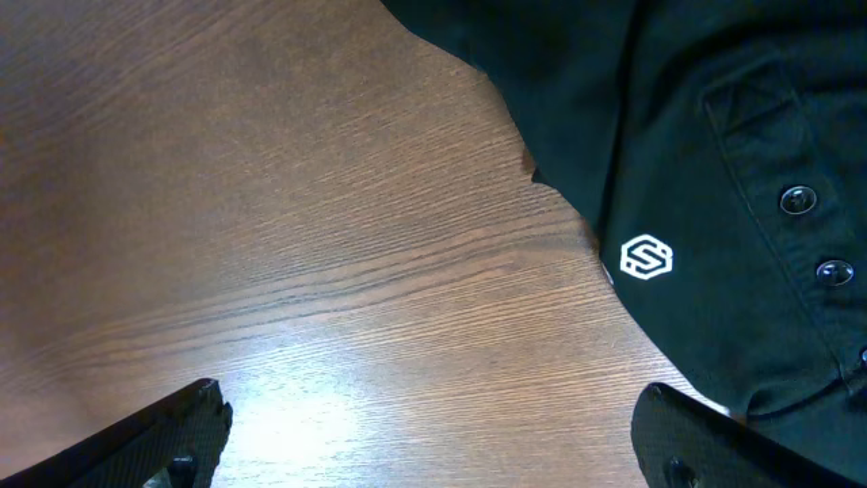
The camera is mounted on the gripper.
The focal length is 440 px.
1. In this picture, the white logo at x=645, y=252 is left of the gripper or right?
right
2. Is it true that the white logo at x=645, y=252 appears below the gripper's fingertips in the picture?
no
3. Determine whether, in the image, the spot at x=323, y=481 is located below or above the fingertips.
below
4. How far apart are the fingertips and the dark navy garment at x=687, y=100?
15.2 cm
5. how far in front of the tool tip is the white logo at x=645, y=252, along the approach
10.8 cm
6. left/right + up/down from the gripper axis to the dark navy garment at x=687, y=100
right: 9.8 cm / up: 5.1 cm
